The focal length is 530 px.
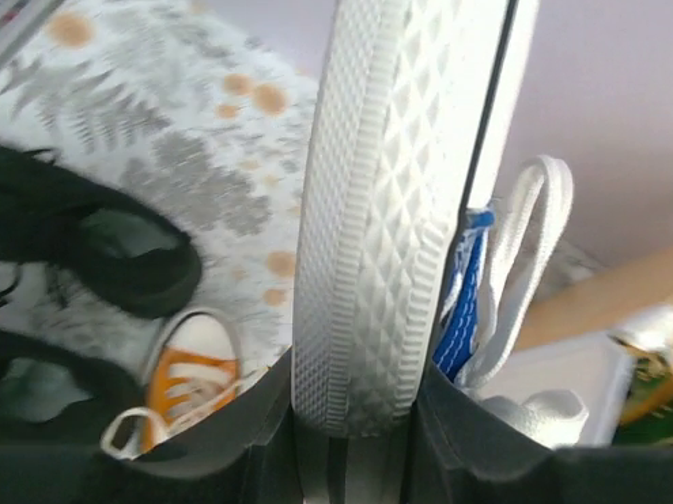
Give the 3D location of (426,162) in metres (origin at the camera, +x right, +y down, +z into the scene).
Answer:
(0.013, -0.013, 0.079)

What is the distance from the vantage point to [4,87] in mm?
541

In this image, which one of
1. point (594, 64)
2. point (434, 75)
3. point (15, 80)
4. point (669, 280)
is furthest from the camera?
point (15, 80)

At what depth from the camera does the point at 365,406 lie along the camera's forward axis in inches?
3.66

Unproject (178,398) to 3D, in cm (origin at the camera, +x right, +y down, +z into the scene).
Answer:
(-13.3, 12.4, 44.6)

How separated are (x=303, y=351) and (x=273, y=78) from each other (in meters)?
0.61

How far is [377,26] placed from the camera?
7.7 cm

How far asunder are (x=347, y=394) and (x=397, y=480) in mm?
26

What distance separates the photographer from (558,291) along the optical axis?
26.94 inches

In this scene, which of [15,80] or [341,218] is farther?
[15,80]

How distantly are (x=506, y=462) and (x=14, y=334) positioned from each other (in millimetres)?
426

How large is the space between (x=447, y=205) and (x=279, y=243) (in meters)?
0.51

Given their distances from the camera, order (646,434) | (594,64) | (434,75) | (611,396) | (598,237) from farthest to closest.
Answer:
(598,237) > (594,64) > (646,434) > (611,396) > (434,75)

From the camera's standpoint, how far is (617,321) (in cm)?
32.2

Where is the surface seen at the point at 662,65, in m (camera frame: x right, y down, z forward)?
(0.301, -0.172, 0.477)

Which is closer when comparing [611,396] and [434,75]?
[434,75]

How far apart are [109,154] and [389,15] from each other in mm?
537

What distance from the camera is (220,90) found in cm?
62.4

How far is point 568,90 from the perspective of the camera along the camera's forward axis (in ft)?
1.78

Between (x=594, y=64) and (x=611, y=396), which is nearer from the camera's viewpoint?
(x=611, y=396)

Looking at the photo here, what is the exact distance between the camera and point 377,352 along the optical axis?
89 mm

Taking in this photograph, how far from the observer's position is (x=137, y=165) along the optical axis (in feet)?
1.84

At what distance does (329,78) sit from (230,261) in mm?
493
